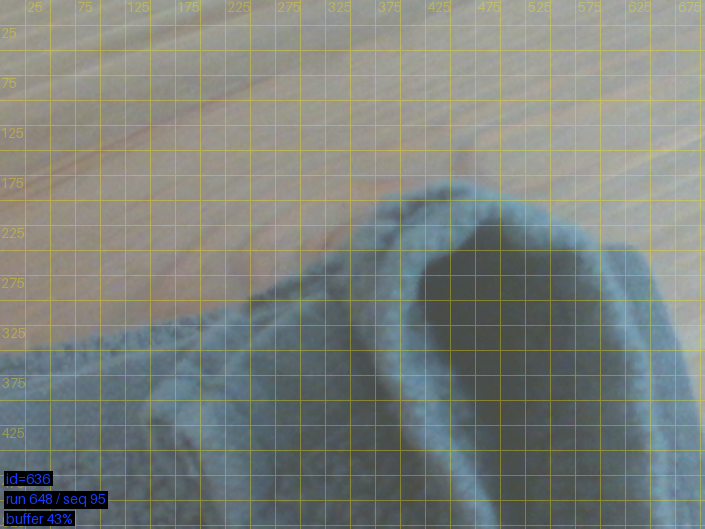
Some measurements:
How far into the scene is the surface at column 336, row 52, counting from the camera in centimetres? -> 28.5
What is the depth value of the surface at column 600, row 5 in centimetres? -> 29.8
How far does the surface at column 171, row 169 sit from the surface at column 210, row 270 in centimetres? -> 2.5
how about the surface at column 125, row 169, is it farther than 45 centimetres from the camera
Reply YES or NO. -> NO.
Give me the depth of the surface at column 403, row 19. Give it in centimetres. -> 29.0
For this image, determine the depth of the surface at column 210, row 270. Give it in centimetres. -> 26.7
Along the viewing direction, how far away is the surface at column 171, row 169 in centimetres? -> 27.2
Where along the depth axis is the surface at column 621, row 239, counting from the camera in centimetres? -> 28.3
